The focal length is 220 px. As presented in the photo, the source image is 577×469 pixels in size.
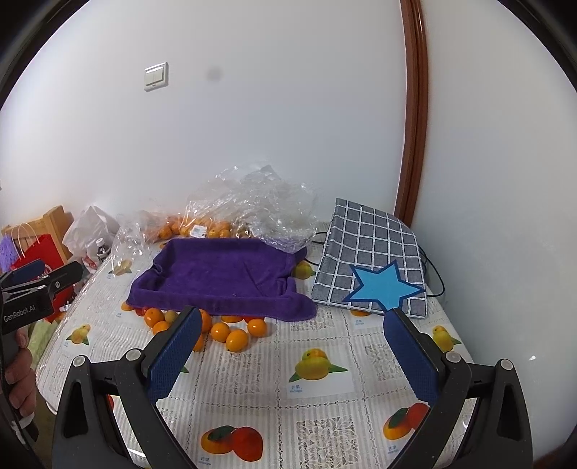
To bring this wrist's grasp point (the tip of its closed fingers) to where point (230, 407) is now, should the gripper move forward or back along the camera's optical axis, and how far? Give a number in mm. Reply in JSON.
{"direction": "forward", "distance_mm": 113}

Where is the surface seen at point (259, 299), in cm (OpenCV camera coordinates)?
(-5.9, 9.4, 38.3)

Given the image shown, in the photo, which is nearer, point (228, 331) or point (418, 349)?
point (418, 349)

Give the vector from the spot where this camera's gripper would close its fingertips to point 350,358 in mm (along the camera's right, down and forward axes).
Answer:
(92, 144, 187)

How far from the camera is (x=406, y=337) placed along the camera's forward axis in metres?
0.084

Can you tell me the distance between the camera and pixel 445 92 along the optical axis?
1.263 ft

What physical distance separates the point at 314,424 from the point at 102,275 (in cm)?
63.0

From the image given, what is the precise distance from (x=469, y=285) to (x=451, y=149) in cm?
34.6

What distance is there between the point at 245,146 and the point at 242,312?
474 millimetres

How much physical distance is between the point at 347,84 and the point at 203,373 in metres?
0.768

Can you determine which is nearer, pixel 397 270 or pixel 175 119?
pixel 397 270

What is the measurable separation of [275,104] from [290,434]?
0.731 meters

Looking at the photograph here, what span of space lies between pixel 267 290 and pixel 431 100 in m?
0.695

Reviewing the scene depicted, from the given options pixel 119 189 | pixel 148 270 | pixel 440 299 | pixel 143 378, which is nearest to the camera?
pixel 143 378

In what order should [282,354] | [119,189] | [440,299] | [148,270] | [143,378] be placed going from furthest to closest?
[119,189]
[440,299]
[148,270]
[282,354]
[143,378]

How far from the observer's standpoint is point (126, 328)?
331 millimetres

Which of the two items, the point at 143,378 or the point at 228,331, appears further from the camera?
the point at 228,331

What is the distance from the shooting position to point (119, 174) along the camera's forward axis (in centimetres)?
60.0

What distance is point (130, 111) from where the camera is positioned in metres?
0.491

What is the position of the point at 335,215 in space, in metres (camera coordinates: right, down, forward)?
(0.112, -0.081, 0.571)

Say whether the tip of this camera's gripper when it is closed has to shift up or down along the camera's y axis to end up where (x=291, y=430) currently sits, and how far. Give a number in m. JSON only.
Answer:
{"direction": "down", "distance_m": 0.204}

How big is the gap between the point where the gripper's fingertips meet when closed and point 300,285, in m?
0.346

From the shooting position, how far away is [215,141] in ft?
1.933

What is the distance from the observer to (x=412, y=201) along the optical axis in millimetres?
653

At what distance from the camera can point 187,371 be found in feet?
0.930

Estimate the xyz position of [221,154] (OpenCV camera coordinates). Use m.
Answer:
(-0.215, -0.278, 0.612)

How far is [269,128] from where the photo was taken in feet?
1.907
